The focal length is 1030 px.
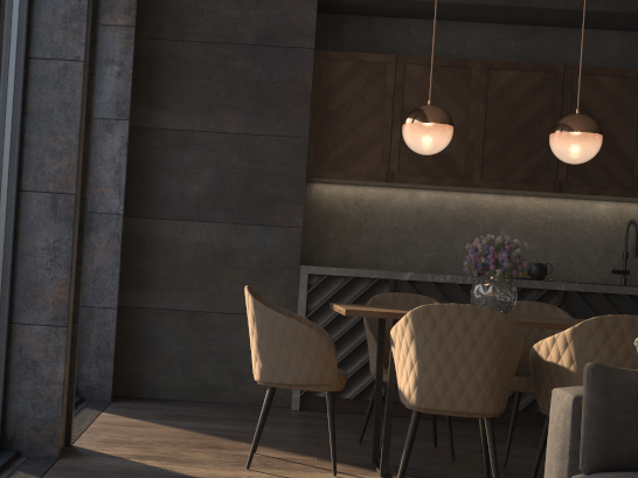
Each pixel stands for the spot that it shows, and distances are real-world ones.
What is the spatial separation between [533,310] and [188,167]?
2452 millimetres

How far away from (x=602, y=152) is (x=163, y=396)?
3.38 m

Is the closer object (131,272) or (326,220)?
(131,272)

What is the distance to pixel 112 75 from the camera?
6499mm

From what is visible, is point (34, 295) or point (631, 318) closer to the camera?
point (631, 318)

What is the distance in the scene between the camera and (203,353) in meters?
6.83

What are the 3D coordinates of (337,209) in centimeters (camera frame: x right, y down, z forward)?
(12, -21, 741)

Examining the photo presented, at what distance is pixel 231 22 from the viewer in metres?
6.90

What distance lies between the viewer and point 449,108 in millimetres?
7143

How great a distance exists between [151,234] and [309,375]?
248 centimetres

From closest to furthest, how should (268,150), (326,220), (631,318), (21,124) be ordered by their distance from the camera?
(631,318), (21,124), (268,150), (326,220)

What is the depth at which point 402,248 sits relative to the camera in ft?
24.4

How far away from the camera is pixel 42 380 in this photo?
14.9 feet

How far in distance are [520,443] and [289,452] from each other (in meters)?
1.62

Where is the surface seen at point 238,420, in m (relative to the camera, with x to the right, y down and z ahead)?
(-0.48, 1.09, 6.16)

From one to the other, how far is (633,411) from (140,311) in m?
4.08

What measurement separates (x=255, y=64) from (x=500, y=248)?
2617 millimetres

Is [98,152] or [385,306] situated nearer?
[385,306]

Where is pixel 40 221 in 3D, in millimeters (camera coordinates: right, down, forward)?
(-1256, -80, 4564)

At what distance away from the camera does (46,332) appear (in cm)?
455

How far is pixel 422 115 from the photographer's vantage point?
492cm

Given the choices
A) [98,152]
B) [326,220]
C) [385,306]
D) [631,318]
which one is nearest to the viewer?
[631,318]

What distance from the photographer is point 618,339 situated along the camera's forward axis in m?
4.20
